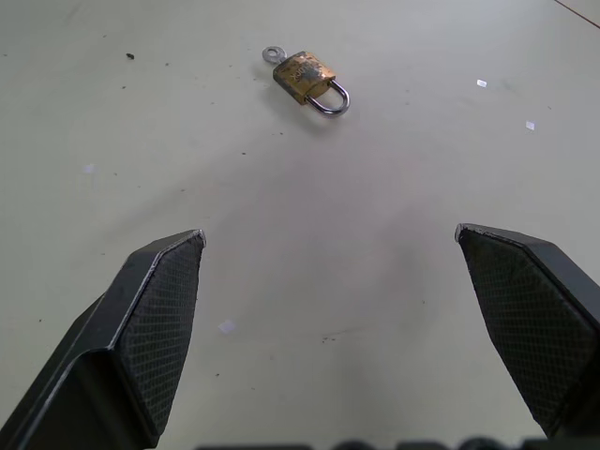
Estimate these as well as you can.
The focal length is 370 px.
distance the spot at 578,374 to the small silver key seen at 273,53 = 170 mm
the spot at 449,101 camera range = 168 mm
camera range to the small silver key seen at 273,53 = 179 mm
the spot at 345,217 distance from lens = 140 mm
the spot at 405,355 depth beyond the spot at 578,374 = 50 mm
